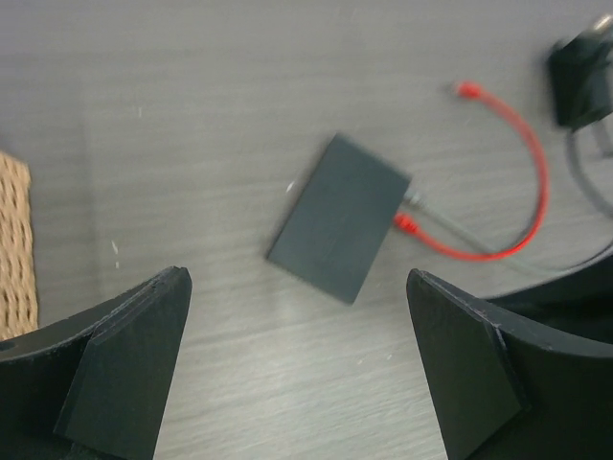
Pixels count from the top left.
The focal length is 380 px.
- The spot at pixel column 21, row 426 — depth?
(1) 6.2 centimeters (2) 13.9 centimeters (3) 9.3 centimeters (4) 20.8 centimeters
- 1
- Give an estimate of the distance between the spot at pixel column 0, row 100 and the spot at pixel column 255, row 128.
(1) 25.0 centimeters (2) 13.3 centimeters (3) 47.0 centimeters (4) 7.0 centimeters
- 1
- Need depth of the spot at pixel column 431, row 18 from the camera.
(1) 81.0 centimeters (2) 132.3 centimeters (3) 49.6 centimeters
- 3
